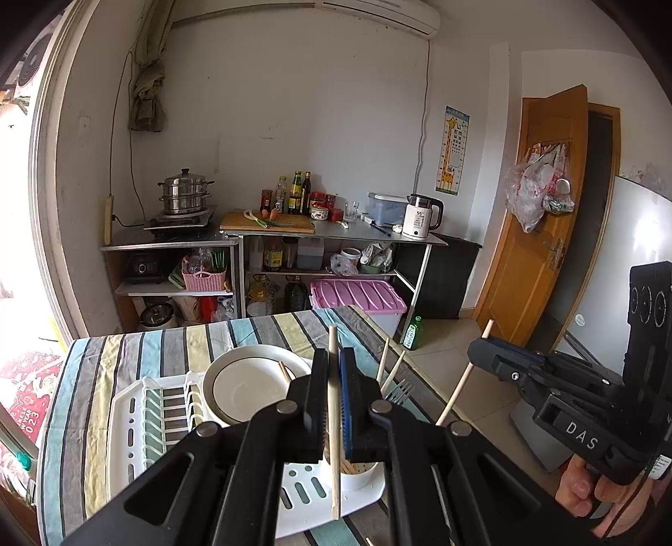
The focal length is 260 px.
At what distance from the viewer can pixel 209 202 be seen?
135.9 cm

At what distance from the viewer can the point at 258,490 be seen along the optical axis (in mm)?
45

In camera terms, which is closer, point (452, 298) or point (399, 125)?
point (399, 125)

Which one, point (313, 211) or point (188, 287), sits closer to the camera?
point (188, 287)

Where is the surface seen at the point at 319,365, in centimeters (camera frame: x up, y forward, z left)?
(-3.1, 10.3, 0.5)

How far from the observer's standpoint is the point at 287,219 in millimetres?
1299

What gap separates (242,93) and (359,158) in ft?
2.749

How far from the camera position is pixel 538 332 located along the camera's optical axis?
4.026ft

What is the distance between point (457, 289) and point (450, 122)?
1303 millimetres

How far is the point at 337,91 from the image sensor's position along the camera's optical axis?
1237mm

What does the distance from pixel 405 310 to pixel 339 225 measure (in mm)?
605

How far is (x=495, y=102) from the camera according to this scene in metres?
1.323

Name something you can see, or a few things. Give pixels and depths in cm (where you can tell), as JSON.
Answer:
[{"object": "white dish rack", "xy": [139, 424], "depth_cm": 26.7}, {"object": "fork", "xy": [399, 389], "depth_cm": 43.6}, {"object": "white utensil cup", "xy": [357, 479], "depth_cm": 23.1}, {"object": "pink-lidded box", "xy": [357, 294], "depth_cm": 152.2}, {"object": "striped tablecloth", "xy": [84, 378]}, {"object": "wooden door", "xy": [546, 221], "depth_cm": 112.4}]

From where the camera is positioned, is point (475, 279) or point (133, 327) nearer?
point (133, 327)

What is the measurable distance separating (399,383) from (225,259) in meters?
0.999

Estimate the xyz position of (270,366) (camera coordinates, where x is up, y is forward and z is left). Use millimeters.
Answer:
(-112, 357, 90)

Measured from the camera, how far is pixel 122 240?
93.8 cm

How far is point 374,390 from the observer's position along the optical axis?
9.0 cm
